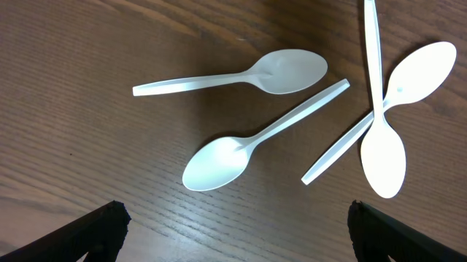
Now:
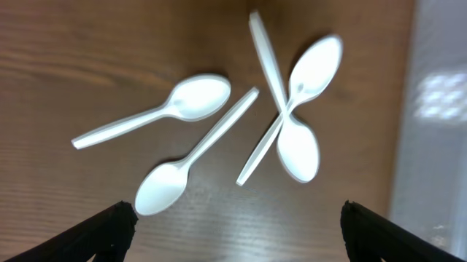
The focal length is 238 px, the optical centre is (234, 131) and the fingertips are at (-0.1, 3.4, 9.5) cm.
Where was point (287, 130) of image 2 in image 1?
[375, 131]
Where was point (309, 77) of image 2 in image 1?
[411, 81]
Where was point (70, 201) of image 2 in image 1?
[107, 155]
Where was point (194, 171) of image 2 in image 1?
[257, 153]
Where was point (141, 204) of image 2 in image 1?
[189, 177]
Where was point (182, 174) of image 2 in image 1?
[244, 154]
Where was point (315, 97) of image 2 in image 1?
[414, 102]
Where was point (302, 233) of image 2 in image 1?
out of view
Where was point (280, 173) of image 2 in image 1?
[355, 181]
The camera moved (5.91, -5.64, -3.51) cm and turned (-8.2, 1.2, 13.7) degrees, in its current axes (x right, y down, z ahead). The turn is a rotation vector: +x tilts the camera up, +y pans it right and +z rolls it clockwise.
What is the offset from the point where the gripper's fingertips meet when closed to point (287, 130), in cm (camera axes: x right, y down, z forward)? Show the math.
In image 1: (375, 131)
Lens distortion: small
With the camera's turn undone = (375, 131) rotated by (8.2, -1.2, -13.7) degrees = (363, 64)
Disparity in x = 363 - 287 = 76 px
Pixels from centre = 363 - 234 = 129 px
Depth = (focal length * move right - pixels from centre * move ahead) / disparity = (238 * 5.91 - 129 * (-3.51)) / 76 = (1406.58 - (-452.79)) / 76 = 1859.37 / 76 = 24.5 cm
Right of the camera = (x - centre x) * depth / focal length = (287 - 234) * 24.5 / 238 = 5.5 cm
Down from the camera = (y - centre y) * depth / focal length = (130 - 131) * 24.5 / 238 = -0.1 cm
From the fingertips = (right, down, depth) - fingertips = (5.5, -0.1, 24.5) - (-0.1, 3.4, 9.5) = (5.6, -3.5, 15.0) cm
Would closing now pinch that exact spot? no
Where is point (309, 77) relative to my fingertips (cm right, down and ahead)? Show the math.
In image 1: (411, 81)
Lens distortion: small
With the camera's turn undone = (411, 81) rotated by (8.2, -1.2, -13.7) degrees = (391, 3)
Disparity in x = 391 - 309 = 82 px
Pixels from centre = 391 - 234 = 157 px
Depth = (focal length * move right - pixels from centre * move ahead) / disparity = (238 * 5.91 - 157 * (-3.51)) / 82 = (1406.58 - (-551.07)) / 82 = 1957.65 / 82 = 23.9 cm
Right of the camera = (x - centre x) * depth / focal length = (309 - 234) * 23.9 / 238 = 7.5 cm
Down from the camera = (y - centre y) * depth / focal length = (77 - 131) * 23.9 / 238 = -5.4 cm
From the fingertips = (right, down, depth) - fingertips = (7.5, -5.4, 23.9) - (-0.1, 3.4, 9.5) = (7.6, -8.8, 14.4) cm
Would closing now pinch that exact spot? no
